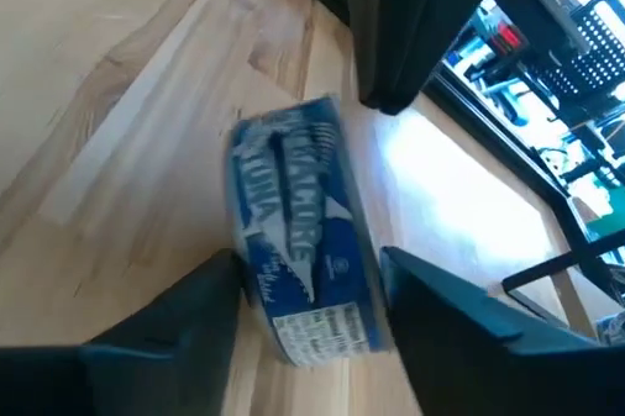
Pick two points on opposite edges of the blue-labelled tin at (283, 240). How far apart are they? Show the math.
True size ~ 3.0 cm
Opposite edges: (238, 252), (365, 220)
Apparent size = sqrt((365 - 238)**2 + (252 - 220)**2) = 131 px
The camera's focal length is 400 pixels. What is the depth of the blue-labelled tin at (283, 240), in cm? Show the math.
Depth = focal length * true size / apparent size = 400 * 3.0 / 131 = 9.2 cm
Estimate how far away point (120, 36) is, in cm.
18.4
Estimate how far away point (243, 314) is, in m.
0.147
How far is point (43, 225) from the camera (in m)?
0.120
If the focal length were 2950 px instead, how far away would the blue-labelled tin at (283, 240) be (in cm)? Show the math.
Depth = focal length * true size / apparent size = 2950 * 3.0 / 131 = 67.6 cm
